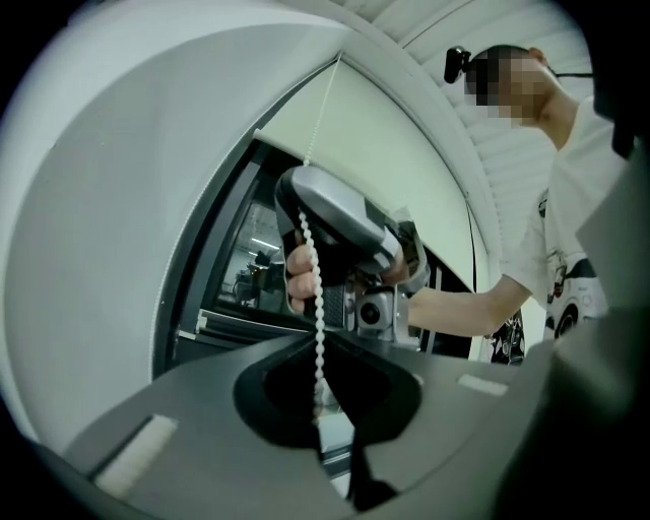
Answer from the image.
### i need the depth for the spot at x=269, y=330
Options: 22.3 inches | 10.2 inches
10.2 inches

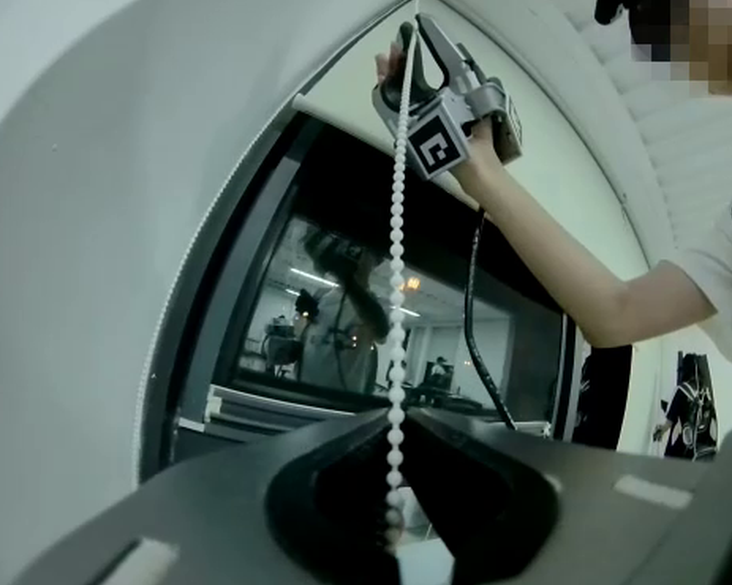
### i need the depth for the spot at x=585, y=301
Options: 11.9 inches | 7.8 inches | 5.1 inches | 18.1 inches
7.8 inches

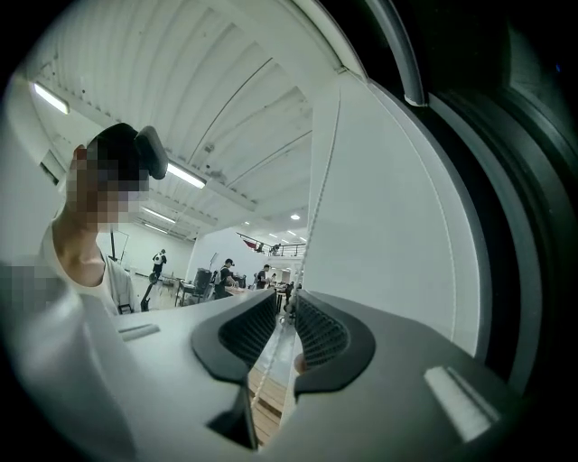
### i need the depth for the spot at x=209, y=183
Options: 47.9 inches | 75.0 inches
75.0 inches

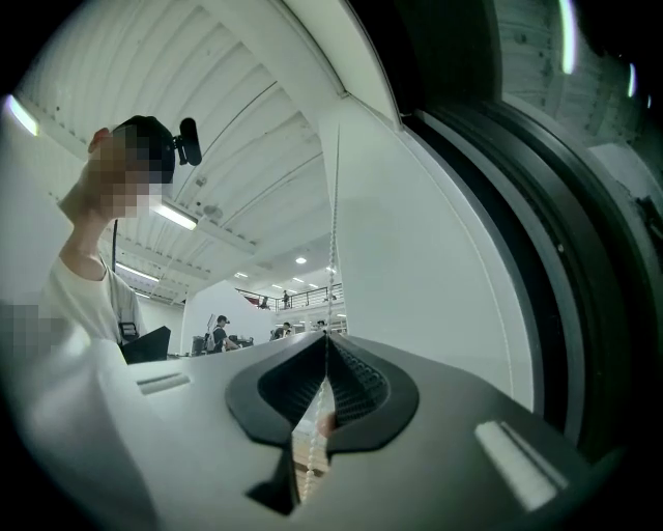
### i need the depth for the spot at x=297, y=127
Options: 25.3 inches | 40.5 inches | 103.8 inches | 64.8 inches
40.5 inches

